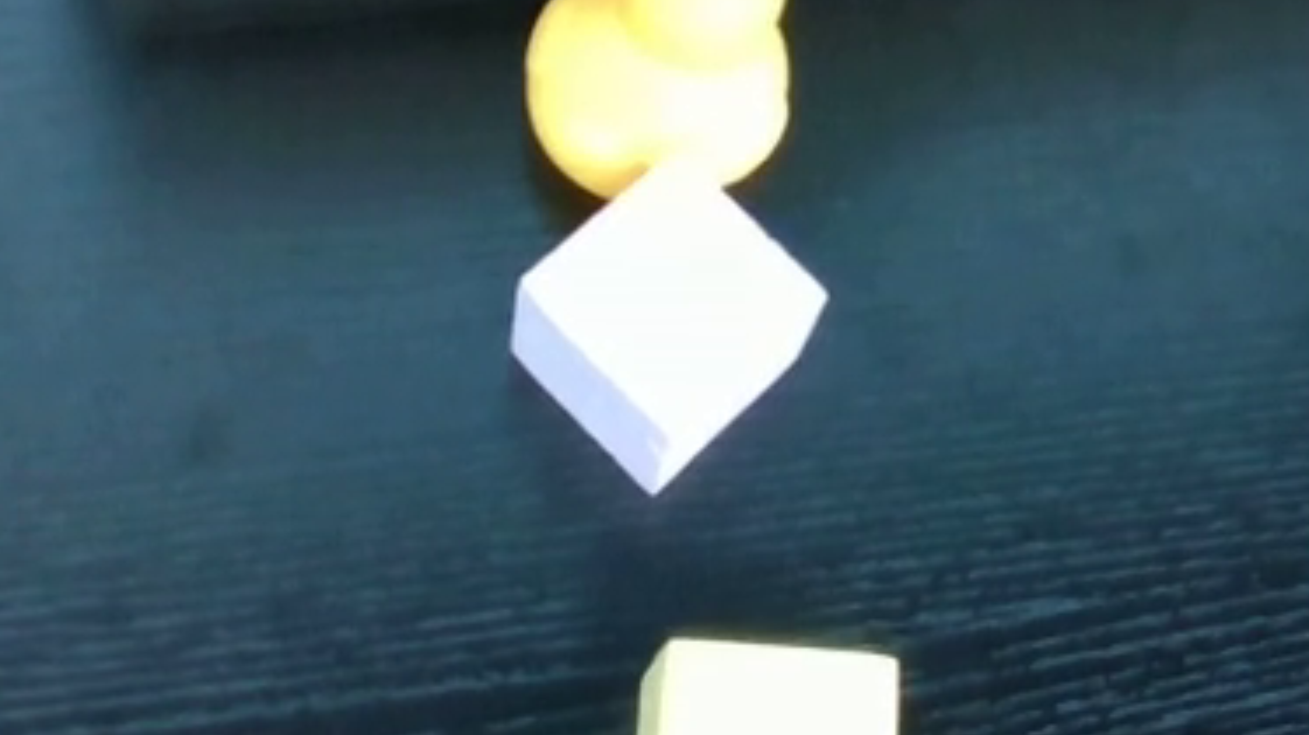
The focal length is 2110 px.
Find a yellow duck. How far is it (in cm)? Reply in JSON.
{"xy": [659, 54], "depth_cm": 37.0}
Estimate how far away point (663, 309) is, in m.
0.34
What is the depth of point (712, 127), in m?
0.38
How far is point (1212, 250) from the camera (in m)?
0.41
